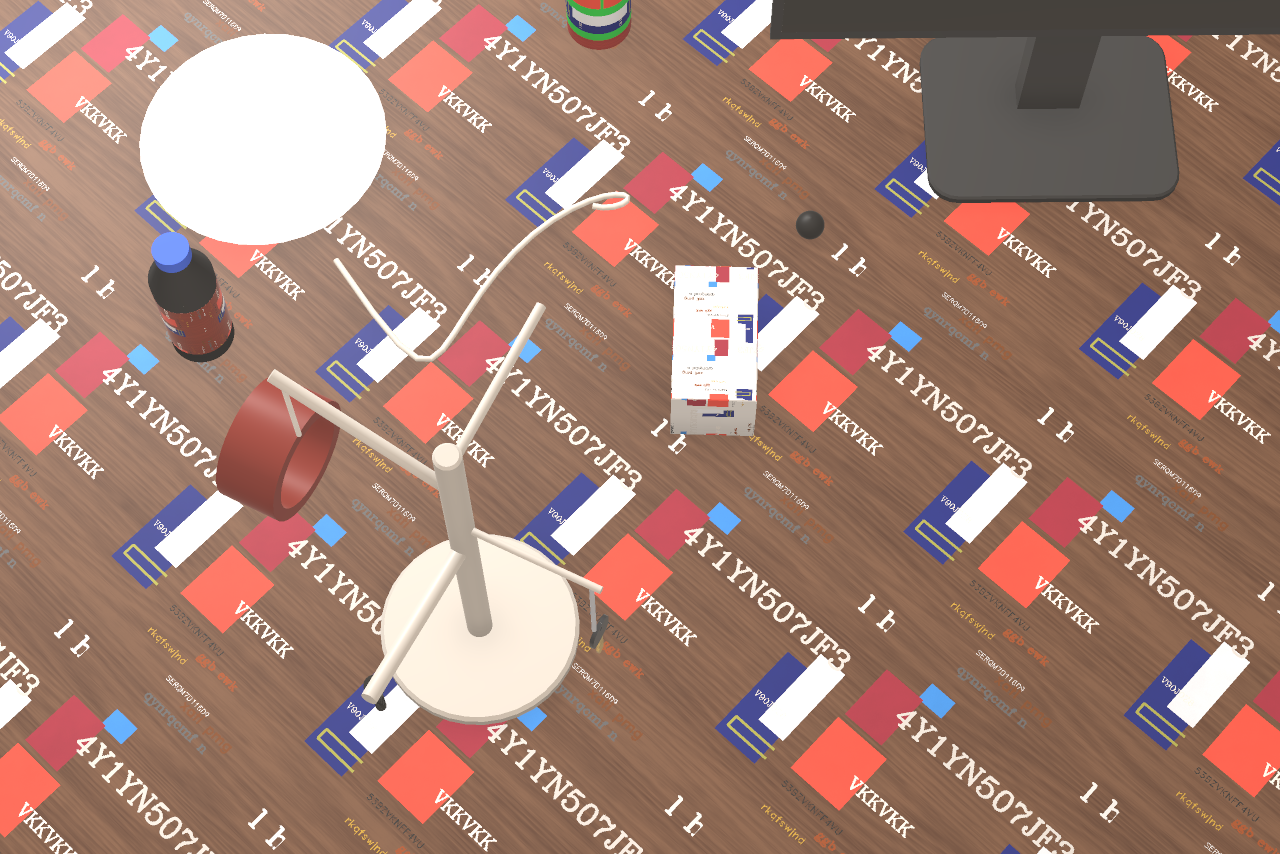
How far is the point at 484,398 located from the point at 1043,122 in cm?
70.4

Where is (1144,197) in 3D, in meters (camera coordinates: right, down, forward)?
(0.440, -0.200, 2.044)

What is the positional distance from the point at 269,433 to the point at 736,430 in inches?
17.27

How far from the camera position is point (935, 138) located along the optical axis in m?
2.068

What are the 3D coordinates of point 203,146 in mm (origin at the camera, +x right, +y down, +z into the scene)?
(-386, -248, 2074)

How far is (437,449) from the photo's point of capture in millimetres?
1573

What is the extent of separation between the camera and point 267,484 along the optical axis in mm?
1683

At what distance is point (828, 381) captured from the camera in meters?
1.981

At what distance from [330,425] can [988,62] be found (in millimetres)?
725

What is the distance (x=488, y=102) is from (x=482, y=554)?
0.439 meters

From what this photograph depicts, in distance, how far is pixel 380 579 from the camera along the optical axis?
190.8 centimetres

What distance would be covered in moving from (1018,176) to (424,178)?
1.709ft

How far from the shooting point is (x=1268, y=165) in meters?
2.067

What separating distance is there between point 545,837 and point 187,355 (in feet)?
1.691

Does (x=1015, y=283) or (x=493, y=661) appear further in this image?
(x=1015, y=283)

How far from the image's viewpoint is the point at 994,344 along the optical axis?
6.544 ft

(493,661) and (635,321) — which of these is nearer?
(493,661)

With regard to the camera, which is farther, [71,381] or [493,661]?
[71,381]

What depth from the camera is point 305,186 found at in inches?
80.97

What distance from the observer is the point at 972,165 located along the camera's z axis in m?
2.056

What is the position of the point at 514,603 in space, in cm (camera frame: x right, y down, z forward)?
(-10.1, 14.2, 188.4)
